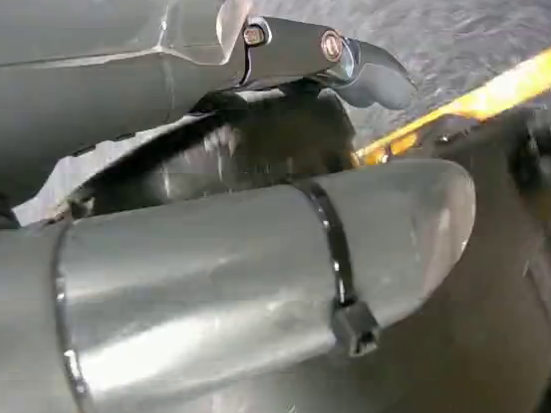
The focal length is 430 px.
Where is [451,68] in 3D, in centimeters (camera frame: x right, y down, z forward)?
(24.6, -19.3, 57.4)

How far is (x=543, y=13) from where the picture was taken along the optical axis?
51.7 centimetres

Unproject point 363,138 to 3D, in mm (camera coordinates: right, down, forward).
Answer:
(135, -104, 647)

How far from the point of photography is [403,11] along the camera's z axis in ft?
1.917

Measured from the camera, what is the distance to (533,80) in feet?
1.761

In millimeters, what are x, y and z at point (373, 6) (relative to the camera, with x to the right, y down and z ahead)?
(140, -287, 599)

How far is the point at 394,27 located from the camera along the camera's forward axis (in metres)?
0.594

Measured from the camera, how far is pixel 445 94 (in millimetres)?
585

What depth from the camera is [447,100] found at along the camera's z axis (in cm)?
58.6

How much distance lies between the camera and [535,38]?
526mm

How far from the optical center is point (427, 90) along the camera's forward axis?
0.594 metres

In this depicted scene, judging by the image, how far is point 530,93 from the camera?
54.1cm
